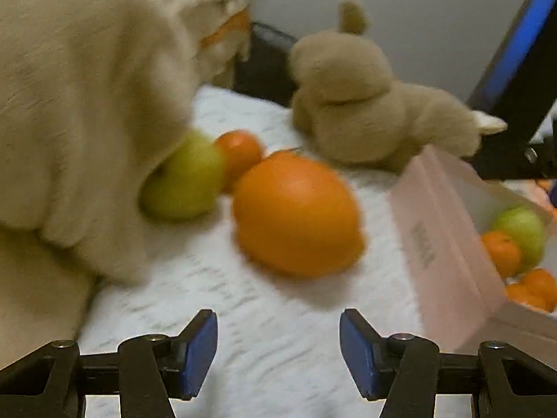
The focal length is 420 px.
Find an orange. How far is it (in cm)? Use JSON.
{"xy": [298, 219], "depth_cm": 22.5}
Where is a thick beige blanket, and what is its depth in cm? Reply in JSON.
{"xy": [21, 55], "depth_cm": 11.8}
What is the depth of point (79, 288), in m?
0.19
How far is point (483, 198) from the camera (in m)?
0.39
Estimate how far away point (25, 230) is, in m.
0.18
